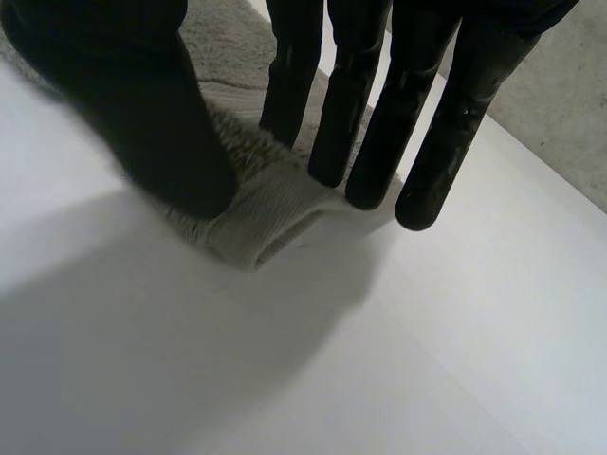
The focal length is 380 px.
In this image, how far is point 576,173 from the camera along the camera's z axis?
1.826ft

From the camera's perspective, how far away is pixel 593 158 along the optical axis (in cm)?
54.0

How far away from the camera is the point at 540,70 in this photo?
1.770ft

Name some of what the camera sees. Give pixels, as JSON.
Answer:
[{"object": "towel", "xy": [256, 218]}]

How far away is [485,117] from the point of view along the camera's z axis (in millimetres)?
565
